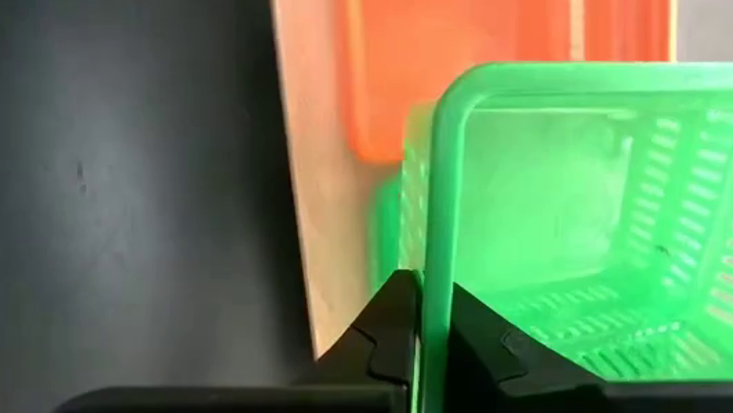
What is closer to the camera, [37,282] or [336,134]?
[336,134]

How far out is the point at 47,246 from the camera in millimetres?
307

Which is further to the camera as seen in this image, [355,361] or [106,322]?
[106,322]

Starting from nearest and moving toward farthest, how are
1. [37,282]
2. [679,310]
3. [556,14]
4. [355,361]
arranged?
[355,361] → [679,310] → [556,14] → [37,282]

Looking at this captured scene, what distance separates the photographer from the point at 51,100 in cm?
30.3

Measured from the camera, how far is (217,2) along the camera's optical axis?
13.02 inches

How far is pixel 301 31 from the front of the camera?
20.4 centimetres

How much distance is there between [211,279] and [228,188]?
7.0 cm

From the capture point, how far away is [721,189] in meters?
0.176

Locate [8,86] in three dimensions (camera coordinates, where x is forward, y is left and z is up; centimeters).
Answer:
(29.6, 22.8, 7.7)

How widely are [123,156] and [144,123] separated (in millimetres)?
27

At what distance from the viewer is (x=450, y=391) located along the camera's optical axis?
7.7 cm

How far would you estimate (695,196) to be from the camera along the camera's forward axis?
0.602 feet

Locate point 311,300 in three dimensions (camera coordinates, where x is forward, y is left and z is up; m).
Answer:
(0.221, 0.027, -0.046)

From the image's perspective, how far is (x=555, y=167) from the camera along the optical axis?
19.2cm

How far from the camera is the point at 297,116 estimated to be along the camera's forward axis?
0.682 ft

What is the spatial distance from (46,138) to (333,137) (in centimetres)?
21.6

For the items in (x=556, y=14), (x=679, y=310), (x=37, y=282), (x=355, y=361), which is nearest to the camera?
(x=355, y=361)

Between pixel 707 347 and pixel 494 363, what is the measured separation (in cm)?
17.0

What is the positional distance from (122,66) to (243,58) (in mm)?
81

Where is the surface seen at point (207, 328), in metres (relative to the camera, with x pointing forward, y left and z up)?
(0.343, 0.120, -0.092)

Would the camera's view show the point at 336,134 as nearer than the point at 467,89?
No

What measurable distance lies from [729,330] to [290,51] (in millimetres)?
219
